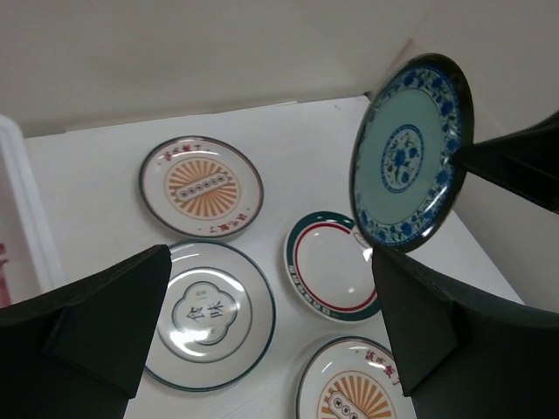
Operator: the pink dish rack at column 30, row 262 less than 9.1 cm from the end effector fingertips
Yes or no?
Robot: no
